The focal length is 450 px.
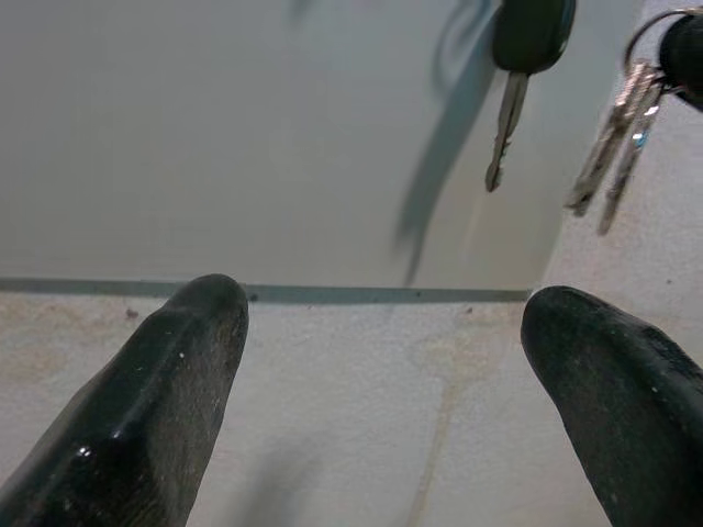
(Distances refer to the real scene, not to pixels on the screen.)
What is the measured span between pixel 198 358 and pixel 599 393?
0.067 meters

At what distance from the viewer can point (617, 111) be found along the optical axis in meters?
0.124

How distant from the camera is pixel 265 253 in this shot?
0.194m

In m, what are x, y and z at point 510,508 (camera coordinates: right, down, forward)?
(0.124, 0.191, 0.339)

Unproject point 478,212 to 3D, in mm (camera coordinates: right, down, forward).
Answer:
(60, -23, 207)

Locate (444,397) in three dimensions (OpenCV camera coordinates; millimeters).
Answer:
(56, 82, 266)

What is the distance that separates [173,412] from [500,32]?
0.566 feet

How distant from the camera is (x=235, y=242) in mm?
188

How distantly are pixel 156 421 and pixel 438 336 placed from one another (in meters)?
0.199

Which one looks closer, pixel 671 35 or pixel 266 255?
pixel 671 35

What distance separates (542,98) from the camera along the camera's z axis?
0.613 ft

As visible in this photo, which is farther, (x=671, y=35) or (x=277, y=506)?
(x=277, y=506)

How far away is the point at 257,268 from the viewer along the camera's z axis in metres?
0.197

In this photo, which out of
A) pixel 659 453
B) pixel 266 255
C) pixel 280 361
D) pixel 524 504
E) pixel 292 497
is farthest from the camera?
pixel 524 504

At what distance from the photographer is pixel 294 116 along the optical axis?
0.169 m

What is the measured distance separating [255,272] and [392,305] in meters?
0.071

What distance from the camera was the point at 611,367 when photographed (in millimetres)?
71

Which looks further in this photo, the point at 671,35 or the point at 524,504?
the point at 524,504

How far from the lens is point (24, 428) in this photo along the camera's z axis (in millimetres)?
211

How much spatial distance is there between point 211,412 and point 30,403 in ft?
0.595

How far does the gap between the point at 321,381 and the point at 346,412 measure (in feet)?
0.096

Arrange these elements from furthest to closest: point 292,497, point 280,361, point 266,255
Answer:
point 292,497
point 280,361
point 266,255

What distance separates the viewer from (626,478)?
6.8cm
